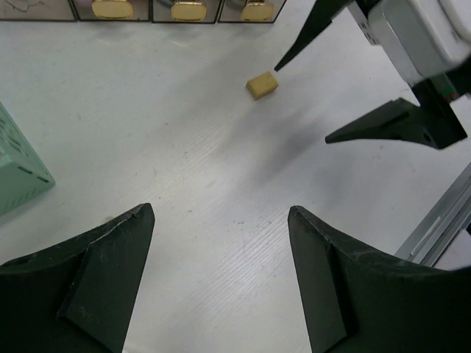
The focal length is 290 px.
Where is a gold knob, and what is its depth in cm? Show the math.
Position in the image: (193, 11)
Endpoints: (171, 11), (207, 11)
Span in pixels = 207 − 171 = 36 px
Real span ≈ 3.8 cm
Depth = focal length × real span / span in pixels = 290 × 3.8 / 36 = 30.6 cm
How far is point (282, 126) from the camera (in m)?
0.353
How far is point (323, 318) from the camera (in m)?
0.095
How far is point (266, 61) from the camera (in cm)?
36.6
